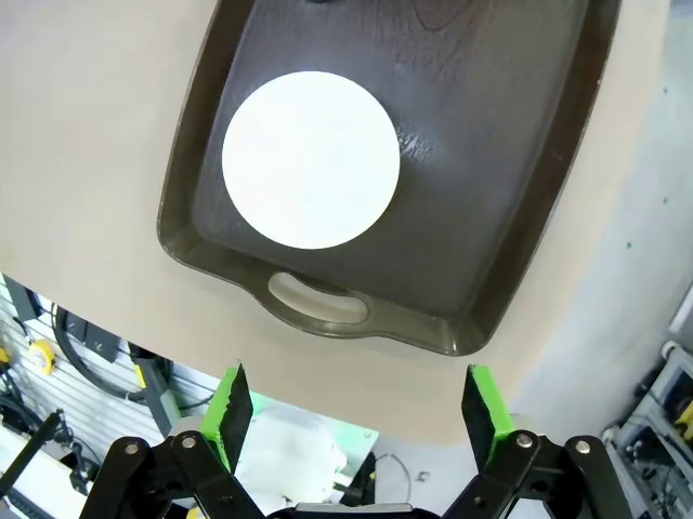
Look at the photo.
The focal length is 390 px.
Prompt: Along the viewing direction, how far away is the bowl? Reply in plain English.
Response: The camera sees the bowl at a depth of 234 millimeters.

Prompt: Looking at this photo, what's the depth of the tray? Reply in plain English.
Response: Measured from the camera, the tray is 277 millimeters away.

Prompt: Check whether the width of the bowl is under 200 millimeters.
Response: Yes

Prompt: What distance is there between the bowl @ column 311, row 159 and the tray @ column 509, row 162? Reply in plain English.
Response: The vector from the bowl to the tray has a length of 153 millimeters.

